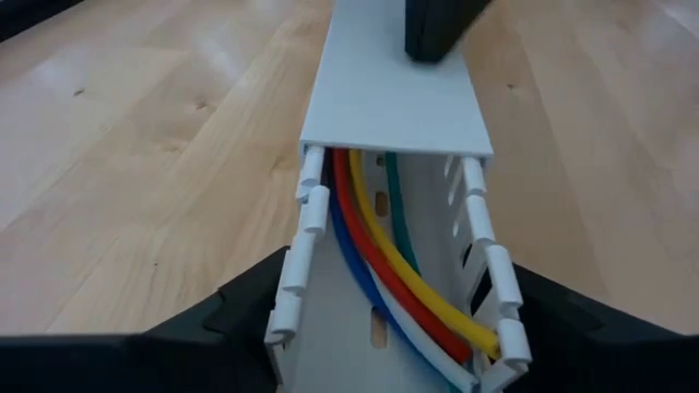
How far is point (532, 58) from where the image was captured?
0.235m

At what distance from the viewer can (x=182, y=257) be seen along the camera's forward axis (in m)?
0.120

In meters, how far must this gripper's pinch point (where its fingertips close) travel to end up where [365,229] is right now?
0.012

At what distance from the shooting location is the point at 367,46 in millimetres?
131

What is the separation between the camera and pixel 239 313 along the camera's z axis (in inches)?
2.57

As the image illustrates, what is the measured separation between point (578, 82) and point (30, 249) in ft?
0.920

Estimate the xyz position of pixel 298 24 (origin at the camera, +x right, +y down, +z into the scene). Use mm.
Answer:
(-40, -130, 261)

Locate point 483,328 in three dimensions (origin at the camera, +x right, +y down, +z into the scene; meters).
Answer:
(0.028, 0.027, 0.075)

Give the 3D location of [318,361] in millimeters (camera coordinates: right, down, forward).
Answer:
(-9, 45, 99)

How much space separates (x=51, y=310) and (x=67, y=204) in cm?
4.8

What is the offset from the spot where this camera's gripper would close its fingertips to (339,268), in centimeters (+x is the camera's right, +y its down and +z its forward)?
(-1.4, 0.4, 1.0)

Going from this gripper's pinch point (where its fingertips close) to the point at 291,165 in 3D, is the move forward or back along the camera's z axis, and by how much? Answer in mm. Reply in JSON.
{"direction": "forward", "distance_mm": 45}

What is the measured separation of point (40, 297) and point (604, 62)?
31.7cm

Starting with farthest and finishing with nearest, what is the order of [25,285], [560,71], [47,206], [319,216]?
[560,71], [47,206], [25,285], [319,216]

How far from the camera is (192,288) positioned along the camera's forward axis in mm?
112

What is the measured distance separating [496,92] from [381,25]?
92 millimetres

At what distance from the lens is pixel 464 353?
88 millimetres

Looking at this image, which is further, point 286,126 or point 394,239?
point 286,126

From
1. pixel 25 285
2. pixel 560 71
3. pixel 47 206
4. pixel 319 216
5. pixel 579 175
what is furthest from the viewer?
pixel 560 71

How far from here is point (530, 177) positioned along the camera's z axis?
0.154m

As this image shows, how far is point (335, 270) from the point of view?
11.8 centimetres

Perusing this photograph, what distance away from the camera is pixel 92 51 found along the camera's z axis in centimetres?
22.3

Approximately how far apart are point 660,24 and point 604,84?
5.36 inches

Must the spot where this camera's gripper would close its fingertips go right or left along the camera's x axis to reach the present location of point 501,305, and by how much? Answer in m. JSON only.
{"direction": "right", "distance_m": 0.019}

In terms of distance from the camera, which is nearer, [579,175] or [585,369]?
[585,369]

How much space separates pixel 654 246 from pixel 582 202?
2.8cm

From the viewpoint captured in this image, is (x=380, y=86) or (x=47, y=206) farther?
(x=47, y=206)
